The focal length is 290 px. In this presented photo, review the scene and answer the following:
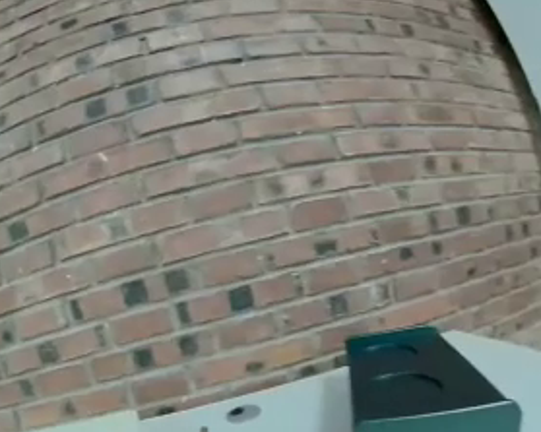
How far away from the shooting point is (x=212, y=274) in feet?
1.621

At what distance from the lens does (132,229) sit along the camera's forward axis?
18.73 inches

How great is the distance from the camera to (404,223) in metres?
0.618

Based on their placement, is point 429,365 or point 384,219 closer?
point 429,365

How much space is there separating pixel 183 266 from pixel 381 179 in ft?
1.399

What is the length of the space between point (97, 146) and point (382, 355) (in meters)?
0.568

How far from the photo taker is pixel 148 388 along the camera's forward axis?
419 millimetres

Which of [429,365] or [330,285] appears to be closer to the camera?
[429,365]

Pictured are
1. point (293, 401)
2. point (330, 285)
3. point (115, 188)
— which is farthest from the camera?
point (330, 285)

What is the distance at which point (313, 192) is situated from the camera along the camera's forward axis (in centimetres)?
57.4

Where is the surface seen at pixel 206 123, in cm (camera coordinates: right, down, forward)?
(-11.0, -17.4, 55.0)

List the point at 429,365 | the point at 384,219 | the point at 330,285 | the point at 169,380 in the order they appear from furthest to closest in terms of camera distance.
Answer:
the point at 384,219, the point at 330,285, the point at 169,380, the point at 429,365

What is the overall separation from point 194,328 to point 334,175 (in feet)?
1.274

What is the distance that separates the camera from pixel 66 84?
504 millimetres

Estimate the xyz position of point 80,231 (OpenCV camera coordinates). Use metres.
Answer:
(-0.325, 0.008, 0.451)

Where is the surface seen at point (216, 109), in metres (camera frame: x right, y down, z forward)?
(-0.094, -0.201, 0.561)

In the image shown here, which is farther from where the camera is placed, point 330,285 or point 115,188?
point 330,285

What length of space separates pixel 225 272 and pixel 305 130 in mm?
311

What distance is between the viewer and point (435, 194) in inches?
25.84

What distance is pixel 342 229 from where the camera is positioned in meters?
0.575

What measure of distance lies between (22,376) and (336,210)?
26.83 inches

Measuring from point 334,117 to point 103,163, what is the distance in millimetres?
444

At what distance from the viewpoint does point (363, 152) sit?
623mm
